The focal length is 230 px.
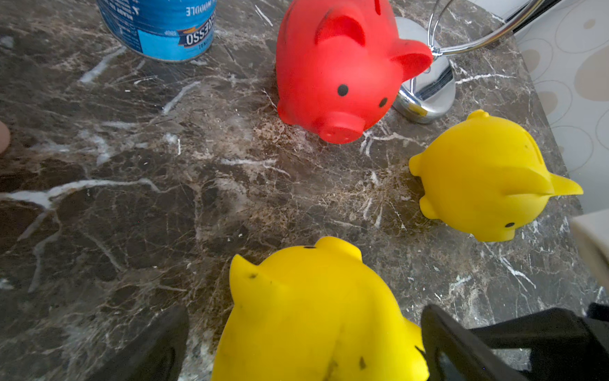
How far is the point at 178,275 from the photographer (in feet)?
0.53

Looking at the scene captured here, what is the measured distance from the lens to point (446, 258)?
0.906 ft

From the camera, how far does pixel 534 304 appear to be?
0.33 metres

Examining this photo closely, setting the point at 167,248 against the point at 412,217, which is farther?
the point at 412,217

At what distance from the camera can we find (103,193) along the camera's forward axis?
0.507 feet

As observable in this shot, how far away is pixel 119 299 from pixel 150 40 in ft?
0.56

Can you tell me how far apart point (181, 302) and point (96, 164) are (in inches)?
4.13

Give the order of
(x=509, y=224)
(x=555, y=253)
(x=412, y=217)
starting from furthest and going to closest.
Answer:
(x=555, y=253)
(x=412, y=217)
(x=509, y=224)

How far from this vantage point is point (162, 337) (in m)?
0.08

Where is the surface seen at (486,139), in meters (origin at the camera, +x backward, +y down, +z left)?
(-0.214, -0.044, -0.167)

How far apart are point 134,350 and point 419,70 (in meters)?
0.21

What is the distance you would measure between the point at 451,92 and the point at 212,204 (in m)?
0.34

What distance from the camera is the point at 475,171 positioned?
0.21 m

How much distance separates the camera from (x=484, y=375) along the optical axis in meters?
0.07

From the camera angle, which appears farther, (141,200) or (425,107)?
(425,107)

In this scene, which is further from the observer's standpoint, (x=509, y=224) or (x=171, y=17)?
(x=509, y=224)

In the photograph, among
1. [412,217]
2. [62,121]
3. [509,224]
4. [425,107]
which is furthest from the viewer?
[425,107]

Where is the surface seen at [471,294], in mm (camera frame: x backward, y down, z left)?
(-279, 116, -198)

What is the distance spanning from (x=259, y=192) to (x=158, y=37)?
131 millimetres

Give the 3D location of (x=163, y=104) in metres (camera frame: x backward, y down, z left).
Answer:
(-0.183, -0.064, 0.112)

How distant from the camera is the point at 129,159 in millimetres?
165

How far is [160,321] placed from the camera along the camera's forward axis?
3.25 inches

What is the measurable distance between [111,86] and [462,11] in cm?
60.7
